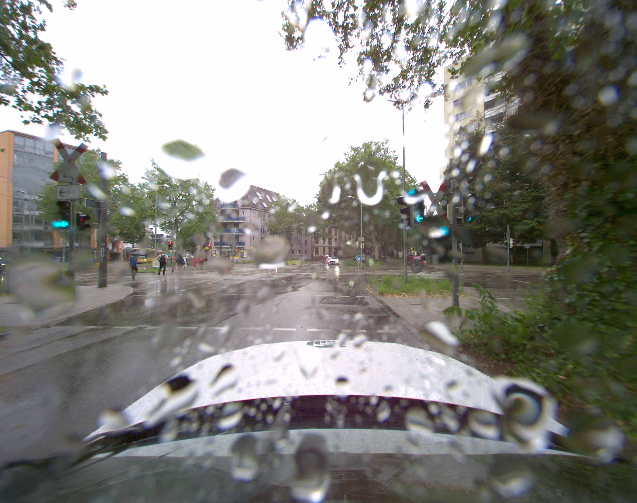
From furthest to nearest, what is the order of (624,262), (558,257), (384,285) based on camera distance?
1. (558,257)
2. (624,262)
3. (384,285)

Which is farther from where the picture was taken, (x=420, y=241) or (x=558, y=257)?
(x=558, y=257)

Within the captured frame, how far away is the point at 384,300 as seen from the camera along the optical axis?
7590 mm

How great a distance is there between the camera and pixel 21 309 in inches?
274

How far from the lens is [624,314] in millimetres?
6064

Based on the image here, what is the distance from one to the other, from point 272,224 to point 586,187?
153 ft

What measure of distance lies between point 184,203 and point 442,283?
3592 centimetres

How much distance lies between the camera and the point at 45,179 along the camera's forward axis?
6890 mm

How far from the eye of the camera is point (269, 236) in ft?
190

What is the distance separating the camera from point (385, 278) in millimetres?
10576

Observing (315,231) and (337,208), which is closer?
(337,208)

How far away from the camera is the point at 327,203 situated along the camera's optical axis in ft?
110

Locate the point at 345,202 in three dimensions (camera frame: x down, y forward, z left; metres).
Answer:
(-6.87, 35.00, -3.29)

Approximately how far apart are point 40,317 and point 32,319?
6.0 inches

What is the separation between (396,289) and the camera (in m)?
9.09

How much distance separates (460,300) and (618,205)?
90.6 ft

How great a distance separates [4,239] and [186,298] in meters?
61.5

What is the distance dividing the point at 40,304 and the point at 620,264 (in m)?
37.5

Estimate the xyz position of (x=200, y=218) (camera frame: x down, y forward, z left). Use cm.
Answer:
(-483, 3686, 1891)

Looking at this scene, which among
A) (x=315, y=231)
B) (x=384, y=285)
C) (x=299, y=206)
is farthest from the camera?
(x=315, y=231)

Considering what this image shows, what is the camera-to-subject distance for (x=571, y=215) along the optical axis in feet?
75.2

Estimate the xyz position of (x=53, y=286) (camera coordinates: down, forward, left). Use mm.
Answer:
(1866, 12426, 14032)

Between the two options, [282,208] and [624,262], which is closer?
[624,262]
